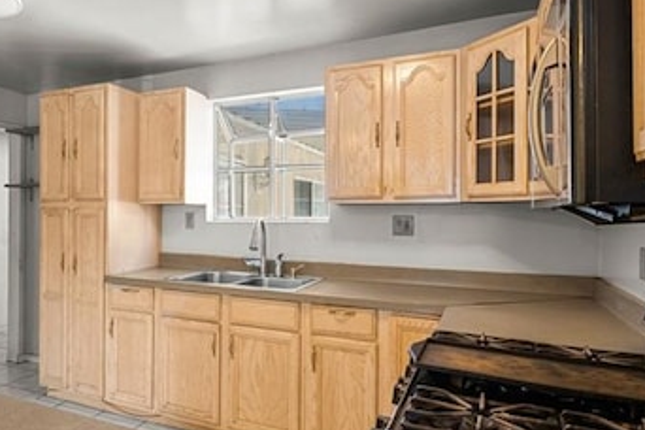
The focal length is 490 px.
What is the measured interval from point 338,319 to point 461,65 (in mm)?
1436

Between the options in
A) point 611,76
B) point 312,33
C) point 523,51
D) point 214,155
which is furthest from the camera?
point 214,155

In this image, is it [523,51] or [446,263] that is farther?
[446,263]

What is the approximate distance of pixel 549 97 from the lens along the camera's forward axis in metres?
1.24

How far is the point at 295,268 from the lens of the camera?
329 centimetres

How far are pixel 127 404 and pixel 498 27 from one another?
3113 mm

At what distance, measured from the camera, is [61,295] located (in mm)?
3170

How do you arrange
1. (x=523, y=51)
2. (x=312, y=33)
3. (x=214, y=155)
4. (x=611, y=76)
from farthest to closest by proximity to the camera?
(x=214, y=155) > (x=312, y=33) > (x=523, y=51) > (x=611, y=76)

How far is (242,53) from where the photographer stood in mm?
3293

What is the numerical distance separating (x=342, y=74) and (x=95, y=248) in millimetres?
1923

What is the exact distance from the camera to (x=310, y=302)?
2613 millimetres

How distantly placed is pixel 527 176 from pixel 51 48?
281 cm

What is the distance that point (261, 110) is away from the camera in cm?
353

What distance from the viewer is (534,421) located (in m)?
1.16

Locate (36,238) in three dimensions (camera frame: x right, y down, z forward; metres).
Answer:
(-2.57, 0.21, 4.00)

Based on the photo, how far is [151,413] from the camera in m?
2.90

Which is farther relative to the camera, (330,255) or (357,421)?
(330,255)

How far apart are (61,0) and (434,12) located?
6.42 ft

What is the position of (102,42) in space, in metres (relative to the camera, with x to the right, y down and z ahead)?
(-1.38, -1.09, 2.88)

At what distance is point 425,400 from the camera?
1233 millimetres

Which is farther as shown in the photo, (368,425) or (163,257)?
(163,257)

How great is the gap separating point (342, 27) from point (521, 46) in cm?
97

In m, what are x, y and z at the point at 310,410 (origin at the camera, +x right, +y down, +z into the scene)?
(-0.09, 1.01, 2.60)
